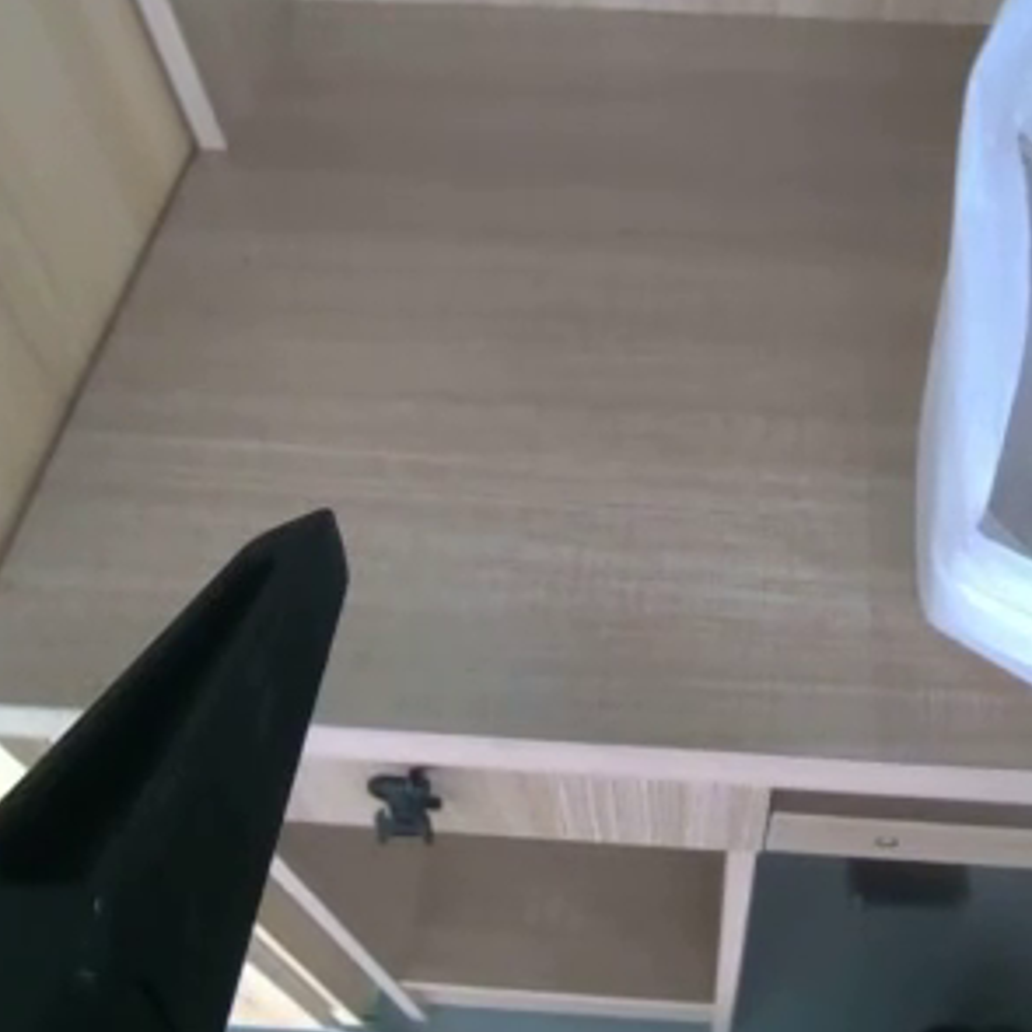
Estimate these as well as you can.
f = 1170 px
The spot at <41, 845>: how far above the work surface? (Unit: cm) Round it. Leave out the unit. 30
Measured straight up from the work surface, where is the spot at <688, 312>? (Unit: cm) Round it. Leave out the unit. 0
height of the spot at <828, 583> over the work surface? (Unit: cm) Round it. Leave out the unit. 0
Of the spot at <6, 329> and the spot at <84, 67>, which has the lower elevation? spot at <6, 329>
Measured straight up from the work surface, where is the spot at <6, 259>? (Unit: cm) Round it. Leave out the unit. 7
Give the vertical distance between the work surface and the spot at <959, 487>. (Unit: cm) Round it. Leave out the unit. 8
